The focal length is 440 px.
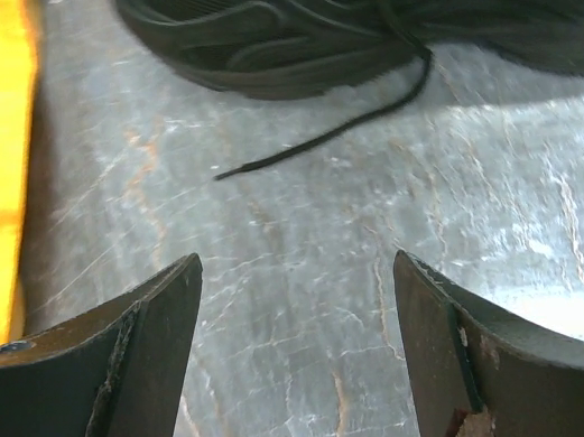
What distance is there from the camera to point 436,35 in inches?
6.98

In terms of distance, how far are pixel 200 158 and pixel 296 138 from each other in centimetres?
6.0

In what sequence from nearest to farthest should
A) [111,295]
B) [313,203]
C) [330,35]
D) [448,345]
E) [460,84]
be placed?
[448,345] → [330,35] → [460,84] → [313,203] → [111,295]

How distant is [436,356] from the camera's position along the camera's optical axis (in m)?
0.105

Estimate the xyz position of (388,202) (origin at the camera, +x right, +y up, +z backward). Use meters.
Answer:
(0.049, 0.008, -0.221)

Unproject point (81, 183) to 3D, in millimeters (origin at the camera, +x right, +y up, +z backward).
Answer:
(-136, 23, -285)

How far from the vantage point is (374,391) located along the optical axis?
0.734ft

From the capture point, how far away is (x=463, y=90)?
0.209 m

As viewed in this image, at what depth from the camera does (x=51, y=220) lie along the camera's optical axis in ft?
0.961

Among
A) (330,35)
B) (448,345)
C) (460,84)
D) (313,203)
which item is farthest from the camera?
(313,203)

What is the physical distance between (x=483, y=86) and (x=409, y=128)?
39 millimetres

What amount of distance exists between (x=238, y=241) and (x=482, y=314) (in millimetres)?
169

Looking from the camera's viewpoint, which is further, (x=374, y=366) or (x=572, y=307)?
(x=374, y=366)

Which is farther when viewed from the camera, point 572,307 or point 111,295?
point 111,295

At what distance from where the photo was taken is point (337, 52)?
0.647ft

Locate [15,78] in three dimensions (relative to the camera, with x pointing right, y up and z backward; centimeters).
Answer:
(-17.2, 8.7, -27.3)

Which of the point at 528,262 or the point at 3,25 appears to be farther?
the point at 3,25

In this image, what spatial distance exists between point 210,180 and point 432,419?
0.182 m

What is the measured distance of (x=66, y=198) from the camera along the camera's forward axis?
0.289 meters

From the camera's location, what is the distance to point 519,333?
0.276ft

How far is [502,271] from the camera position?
20.4 cm

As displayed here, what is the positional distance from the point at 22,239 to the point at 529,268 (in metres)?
0.310

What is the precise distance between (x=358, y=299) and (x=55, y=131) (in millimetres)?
225
